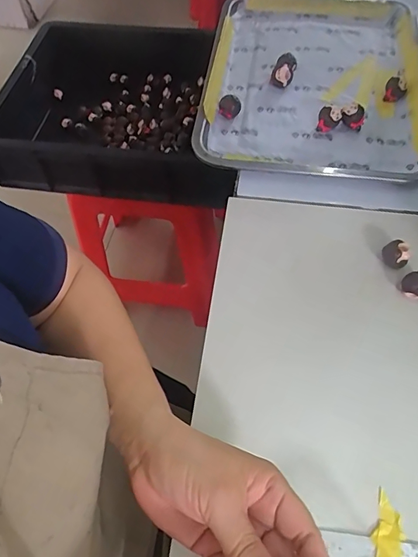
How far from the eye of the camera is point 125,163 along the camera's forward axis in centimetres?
77.0

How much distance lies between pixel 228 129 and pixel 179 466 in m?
0.388

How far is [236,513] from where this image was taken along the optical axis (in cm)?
22.9

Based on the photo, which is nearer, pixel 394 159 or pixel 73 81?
pixel 394 159

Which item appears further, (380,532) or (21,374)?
(380,532)

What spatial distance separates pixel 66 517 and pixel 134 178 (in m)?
0.641

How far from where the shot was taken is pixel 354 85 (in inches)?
21.77

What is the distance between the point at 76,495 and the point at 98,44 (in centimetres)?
104.6

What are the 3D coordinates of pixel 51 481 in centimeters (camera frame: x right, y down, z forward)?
(-8.7, 11.2, 23.6)

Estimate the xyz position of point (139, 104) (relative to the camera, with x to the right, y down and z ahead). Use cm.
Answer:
(-15.5, -38.7, 97.3)

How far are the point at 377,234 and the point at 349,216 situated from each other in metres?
0.036

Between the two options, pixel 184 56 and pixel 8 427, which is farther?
pixel 184 56

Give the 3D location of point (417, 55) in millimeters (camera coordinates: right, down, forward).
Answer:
(267, -285, 561)

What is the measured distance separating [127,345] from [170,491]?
4.80 inches

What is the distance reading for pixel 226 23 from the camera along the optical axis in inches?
24.17

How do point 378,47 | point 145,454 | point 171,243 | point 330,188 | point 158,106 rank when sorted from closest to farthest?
1. point 145,454
2. point 330,188
3. point 378,47
4. point 158,106
5. point 171,243

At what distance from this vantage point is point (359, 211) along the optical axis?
44.9 centimetres

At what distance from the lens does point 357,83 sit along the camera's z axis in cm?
55.4

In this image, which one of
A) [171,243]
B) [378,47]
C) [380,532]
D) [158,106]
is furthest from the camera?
[171,243]

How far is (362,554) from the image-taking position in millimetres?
288

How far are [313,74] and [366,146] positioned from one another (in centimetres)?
14.3

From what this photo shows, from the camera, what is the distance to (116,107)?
38.43 inches

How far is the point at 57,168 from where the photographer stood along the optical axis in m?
0.794
